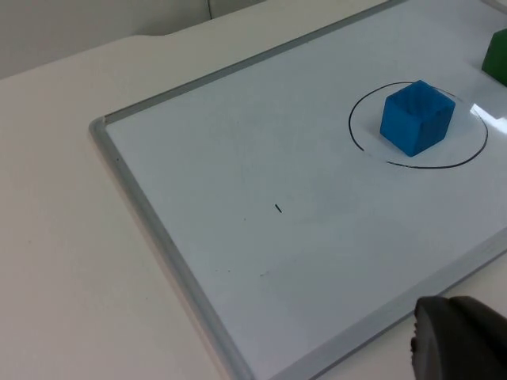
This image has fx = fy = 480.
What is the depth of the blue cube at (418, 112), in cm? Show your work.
Actual span ≈ 6.8 cm
Edges: (396, 145), (435, 89)
Apparent span = sqrt((435 - 396)^2 + (145 - 89)^2) = 68 px
Distance = focal length * actual span / apparent span = 480 * 6.8 / 68 = 48.0 cm
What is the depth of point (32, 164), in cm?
55.3
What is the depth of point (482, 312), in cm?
10.7
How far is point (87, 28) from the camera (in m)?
0.691
